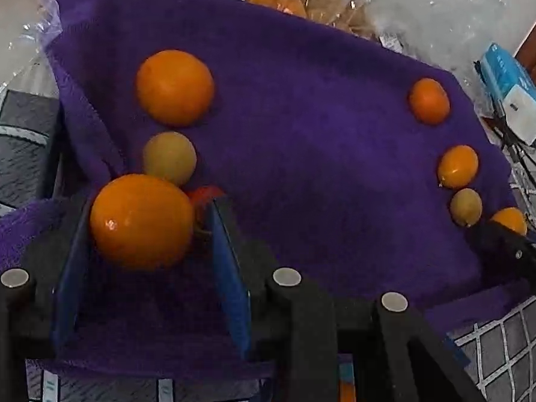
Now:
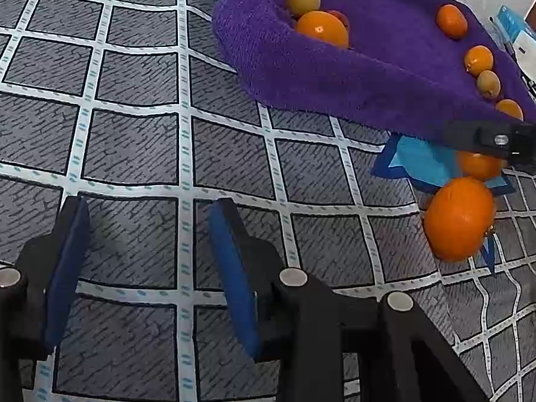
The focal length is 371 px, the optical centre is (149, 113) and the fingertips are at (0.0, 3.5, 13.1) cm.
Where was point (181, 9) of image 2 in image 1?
out of view
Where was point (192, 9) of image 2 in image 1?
out of view
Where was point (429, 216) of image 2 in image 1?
out of view
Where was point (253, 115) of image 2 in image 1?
[33, 384]
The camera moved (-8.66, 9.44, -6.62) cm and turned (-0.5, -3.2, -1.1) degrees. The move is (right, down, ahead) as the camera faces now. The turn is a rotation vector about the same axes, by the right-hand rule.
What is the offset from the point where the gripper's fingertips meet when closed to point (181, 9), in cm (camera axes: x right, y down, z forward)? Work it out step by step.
Same point in image 1: out of view, so can't triangulate
Depth: about 20.7 cm
Right of the camera: about 1.8 cm
Down from the camera: about -6.0 cm
Offset = (right, down, depth) - fingertips = (1.8, -6.0, 20.7) - (0.0, 3.5, 13.1) = (1.8, -9.5, 7.6) cm
Would closing now pinch that exact spot? no
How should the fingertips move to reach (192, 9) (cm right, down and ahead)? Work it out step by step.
Same point in image 1: out of view, so can't triangulate
Depth: about 20.8 cm
Right of the camera: about 2.5 cm
Down from the camera: about -6.0 cm
Offset = (right, down, depth) - fingertips = (2.5, -6.0, 20.8) - (0.0, 3.5, 13.1) = (2.5, -9.5, 7.7) cm
Would closing now pinch that exact spot? no
